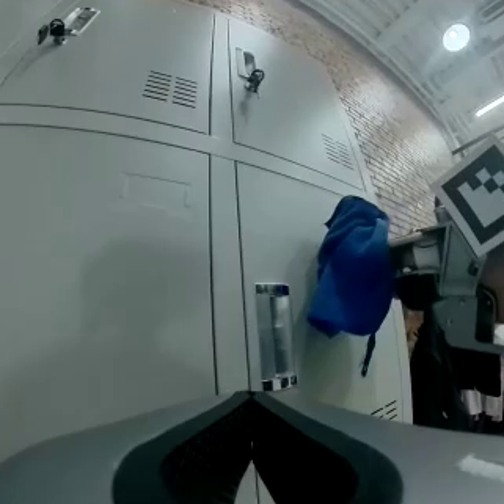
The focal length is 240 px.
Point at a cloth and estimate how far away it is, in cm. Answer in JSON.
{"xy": [354, 264], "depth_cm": 20.6}
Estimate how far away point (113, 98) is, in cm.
20.7
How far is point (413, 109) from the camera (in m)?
3.183
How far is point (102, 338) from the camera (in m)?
0.159
